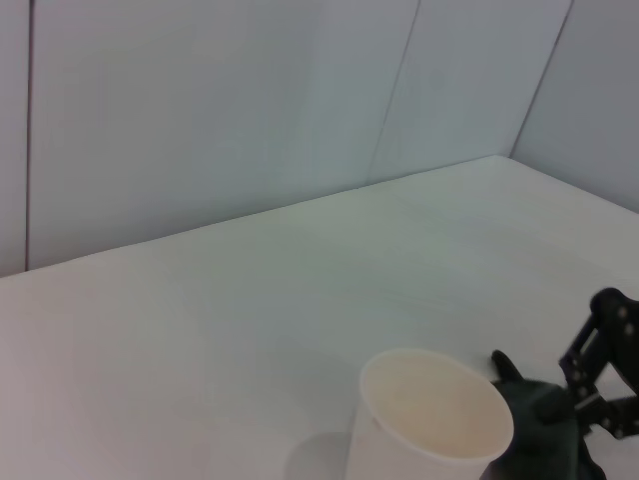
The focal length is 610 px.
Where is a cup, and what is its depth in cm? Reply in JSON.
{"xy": [431, 421], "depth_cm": 32.0}
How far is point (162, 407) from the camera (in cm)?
35.2
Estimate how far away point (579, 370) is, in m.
0.384
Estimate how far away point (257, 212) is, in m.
0.610
